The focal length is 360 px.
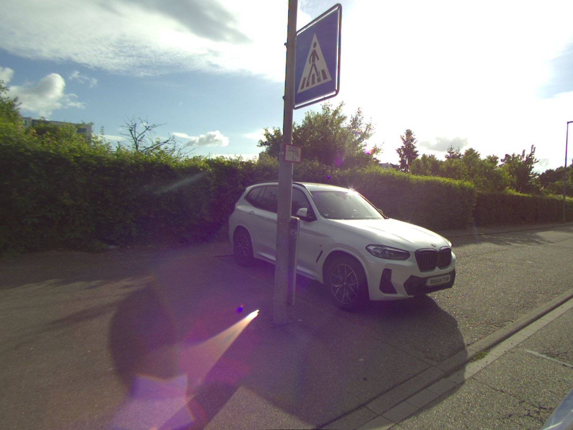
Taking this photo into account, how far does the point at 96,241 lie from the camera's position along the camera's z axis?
7746mm

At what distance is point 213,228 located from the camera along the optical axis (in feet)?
31.2

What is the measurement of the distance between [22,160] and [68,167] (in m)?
0.74

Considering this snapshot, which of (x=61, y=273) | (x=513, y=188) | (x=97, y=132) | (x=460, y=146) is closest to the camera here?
(x=61, y=273)

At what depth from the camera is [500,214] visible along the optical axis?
22.2 m

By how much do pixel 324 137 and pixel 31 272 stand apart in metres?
10.8

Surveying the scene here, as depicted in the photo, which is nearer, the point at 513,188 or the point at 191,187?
the point at 191,187

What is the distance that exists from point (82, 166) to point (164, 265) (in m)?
2.96

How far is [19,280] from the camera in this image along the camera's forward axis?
5.29m

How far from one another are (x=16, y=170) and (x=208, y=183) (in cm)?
380

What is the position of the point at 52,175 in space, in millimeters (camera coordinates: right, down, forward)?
(-4607, -746, 7203)

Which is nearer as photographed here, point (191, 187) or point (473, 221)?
point (191, 187)

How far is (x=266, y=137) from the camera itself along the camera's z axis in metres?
15.6

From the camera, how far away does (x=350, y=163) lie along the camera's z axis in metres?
17.0

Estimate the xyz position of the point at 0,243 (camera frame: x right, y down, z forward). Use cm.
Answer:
(-517, 50, 666)

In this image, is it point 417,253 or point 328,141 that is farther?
point 328,141

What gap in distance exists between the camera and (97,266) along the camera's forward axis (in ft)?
20.5

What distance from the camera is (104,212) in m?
7.91

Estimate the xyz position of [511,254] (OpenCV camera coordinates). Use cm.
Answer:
(656, 112, 1012)

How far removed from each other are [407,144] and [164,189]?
200ft

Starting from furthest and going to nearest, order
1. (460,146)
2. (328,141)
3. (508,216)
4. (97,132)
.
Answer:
(460,146) → (508,216) → (328,141) → (97,132)

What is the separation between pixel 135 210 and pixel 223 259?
7.87 feet

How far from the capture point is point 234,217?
7.42 metres
